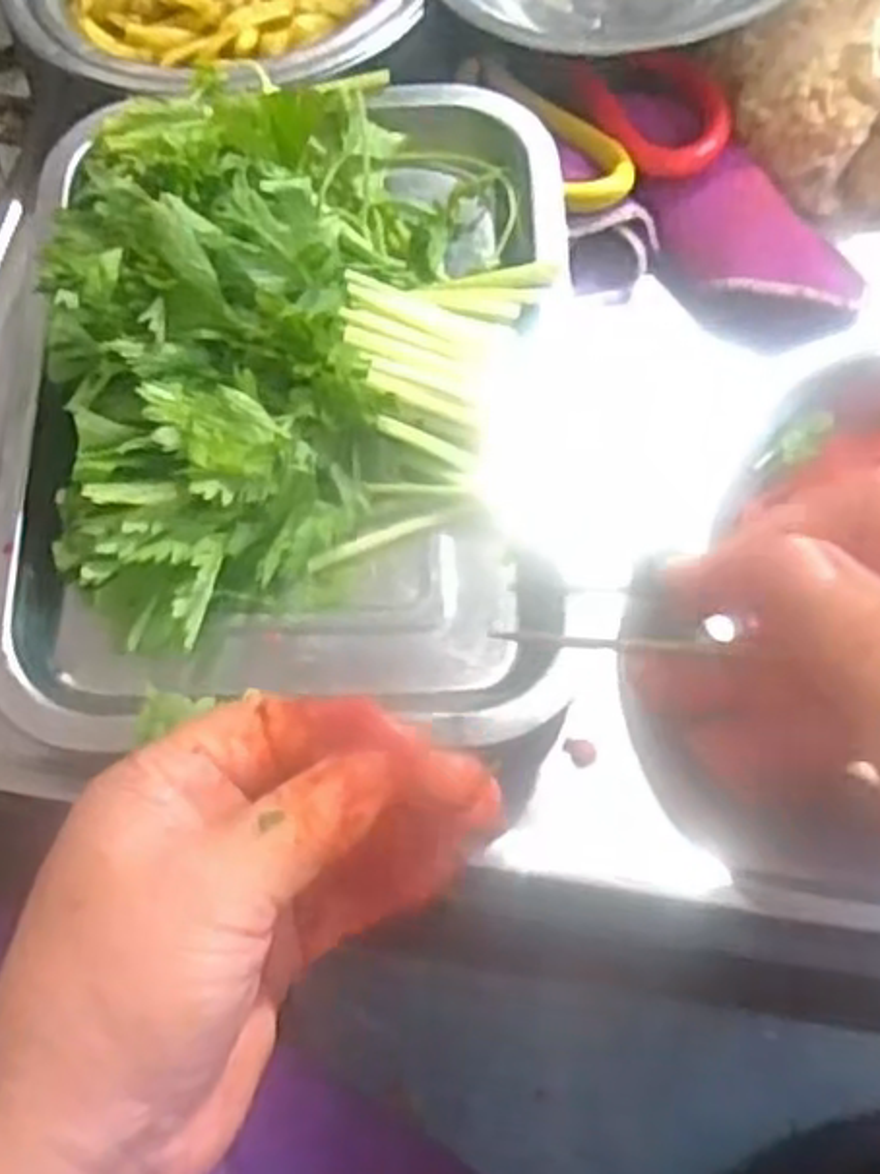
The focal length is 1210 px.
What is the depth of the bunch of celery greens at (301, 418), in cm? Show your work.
Opposite edges: (199, 83), (195, 650)
True size ≈ 17.7 cm
Apparent size = √((199 − 195)² + (650 − 83)²) = 567 px
Depth = focal length × true size ÷ apparent size = 1210 × 17.7 ÷ 567 = 37.8 cm
